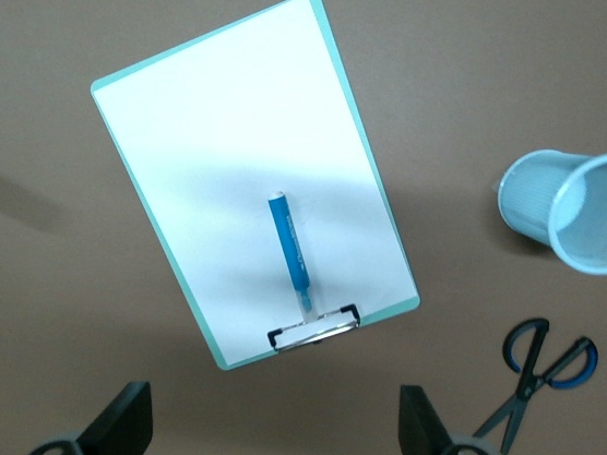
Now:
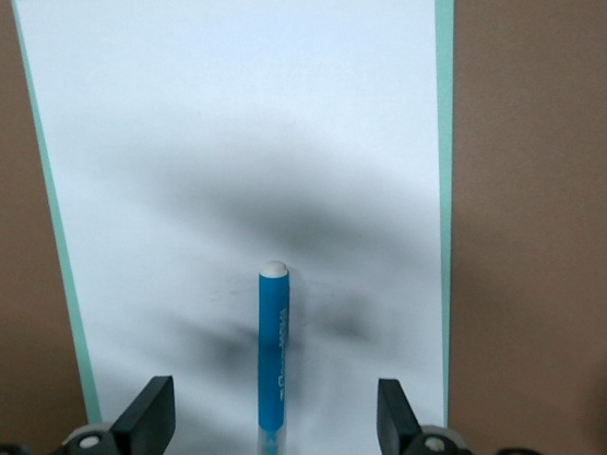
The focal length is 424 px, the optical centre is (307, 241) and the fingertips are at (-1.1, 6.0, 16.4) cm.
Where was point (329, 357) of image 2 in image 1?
[325, 240]
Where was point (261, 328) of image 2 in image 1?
[278, 230]
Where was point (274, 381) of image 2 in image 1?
[295, 259]
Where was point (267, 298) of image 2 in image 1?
[276, 211]
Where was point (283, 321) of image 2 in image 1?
[289, 223]
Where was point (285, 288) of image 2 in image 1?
[285, 203]
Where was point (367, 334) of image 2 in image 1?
[343, 218]
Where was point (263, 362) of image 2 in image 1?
[286, 250]
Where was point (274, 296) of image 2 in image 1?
[280, 208]
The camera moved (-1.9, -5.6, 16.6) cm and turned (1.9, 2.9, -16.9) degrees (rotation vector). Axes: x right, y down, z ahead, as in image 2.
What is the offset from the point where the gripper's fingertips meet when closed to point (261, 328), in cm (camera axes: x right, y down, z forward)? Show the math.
Match in image 1: (278, 230)
Lens distortion: small
Without the rotation = (278, 230) rotated by (-1.9, -2.9, 16.9) degrees = (259, 233)
Disparity in y = 233 - 328 = -95 px
Pixels from centre = 233 - 241 = -8 px
Depth = (focal length * move down - pixels from centre * move ahead) / disparity = (424 * (-5.6) - (-8) * 16.6) / (-95) = (-2374.4 - (-132.8)) / (-95) = -2241.6 / (-95) = 23.6 cm
Right of the camera = (x - centre x) * depth / focal length = (261 - 307) * 23.6 / 424 = -2.6 cm
Down from the camera = (y - centre y) * depth / focal length = (328 - 241) * 23.6 / 424 = 4.8 cm
From the fingertips = (right, down, depth) - fingertips = (-2.6, 4.8, 23.6) - (-1.1, 6.0, 16.4) = (-1.5, -1.2, 7.2) cm
If I closed now, would that point be between the fingertips? no
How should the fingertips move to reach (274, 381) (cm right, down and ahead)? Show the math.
Match in image 1: (295, 259)
Lens distortion: small
Without the rotation = (295, 259) rotated by (-1.9, -2.9, 16.9) degrees = (267, 266)
Disparity in y = 266 - 381 = -115 px
Pixels from centre = 266 - 241 = 25 px
Depth = (focal length * move down - pixels from centre * move ahead) / disparity = (424 * (-5.6) - 25 * 16.6) / (-115) = (-2374.4 - 415) / (-115) = -2789.4 / (-115) = 24.3 cm
Right of the camera = (x - centre x) * depth / focal length = (274 - 307) * 24.3 / 424 = -1.9 cm
Down from the camera = (y - centre y) * depth / focal length = (381 - 241) * 24.3 / 424 = 8.0 cm
From the fingertips = (right, down, depth) - fingertips = (-1.9, 8.0, 24.3) - (-1.1, 6.0, 16.4) = (-0.8, 2.0, 7.9) cm
If I closed now, would that point be between the fingertips? no
